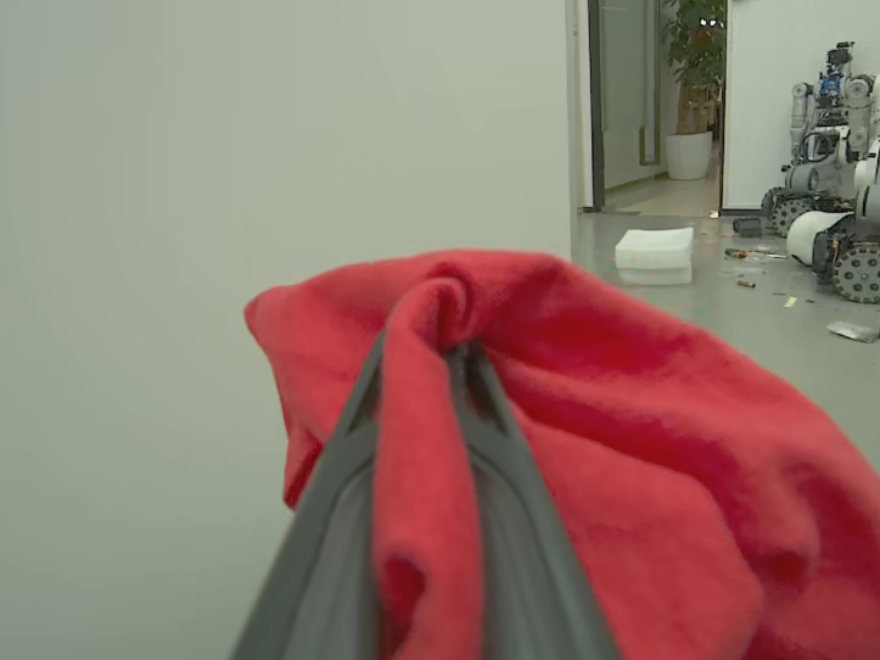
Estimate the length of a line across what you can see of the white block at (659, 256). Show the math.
Physical size ≈ 30.9 cm
Endpoints: (615, 256), (690, 256)
Apparent size = 690 − 615 = 75 px
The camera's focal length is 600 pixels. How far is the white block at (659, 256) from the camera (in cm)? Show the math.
Distance from the camera = focal length × physical size ÷ apparent size = 600 × 30.9 ÷ 75 = 247.2 cm
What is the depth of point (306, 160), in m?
0.64
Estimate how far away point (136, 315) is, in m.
0.53
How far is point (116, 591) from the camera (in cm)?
55.1
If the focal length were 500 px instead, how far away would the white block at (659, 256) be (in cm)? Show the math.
Distance from the camera = focal length × physical size ÷ apparent size = 500 × 30.9 ÷ 75 = 206.0 cm
